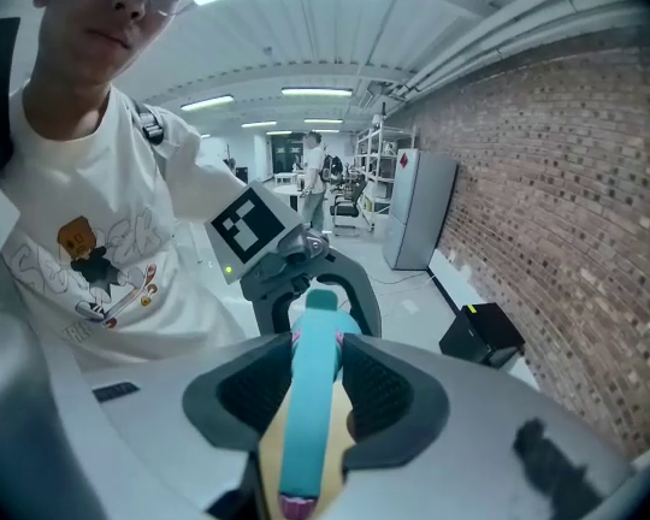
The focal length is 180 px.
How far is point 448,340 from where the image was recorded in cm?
129.0

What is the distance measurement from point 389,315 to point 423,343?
41.9 cm

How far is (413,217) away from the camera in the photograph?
202.7cm

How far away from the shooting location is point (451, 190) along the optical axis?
1.86 m

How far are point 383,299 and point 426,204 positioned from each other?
3.988 ft

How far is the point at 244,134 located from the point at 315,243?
18.889 ft

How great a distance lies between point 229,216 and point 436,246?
2652 millimetres

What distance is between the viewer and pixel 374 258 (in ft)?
8.84

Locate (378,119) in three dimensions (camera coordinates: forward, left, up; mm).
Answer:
(2789, -1032, 2605)

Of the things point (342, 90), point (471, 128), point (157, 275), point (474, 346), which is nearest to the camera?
point (157, 275)

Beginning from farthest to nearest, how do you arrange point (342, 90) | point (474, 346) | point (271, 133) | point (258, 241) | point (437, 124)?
point (271, 133) → point (342, 90) → point (437, 124) → point (474, 346) → point (258, 241)

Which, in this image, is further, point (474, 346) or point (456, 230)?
point (456, 230)

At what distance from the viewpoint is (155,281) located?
215 millimetres

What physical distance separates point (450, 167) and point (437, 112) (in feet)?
3.33

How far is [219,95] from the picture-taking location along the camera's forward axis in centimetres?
245.4

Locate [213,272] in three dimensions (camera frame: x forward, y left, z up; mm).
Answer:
(2236, 1512, -190)

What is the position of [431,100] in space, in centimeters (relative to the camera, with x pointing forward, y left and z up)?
(189.2, -160.3, 230.7)

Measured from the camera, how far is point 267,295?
181mm

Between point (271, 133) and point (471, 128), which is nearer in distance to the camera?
point (471, 128)

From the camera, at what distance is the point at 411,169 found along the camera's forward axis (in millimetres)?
1771

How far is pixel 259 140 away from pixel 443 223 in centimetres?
498.6

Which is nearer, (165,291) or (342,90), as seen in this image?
(165,291)

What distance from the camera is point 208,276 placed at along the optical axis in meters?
2.17
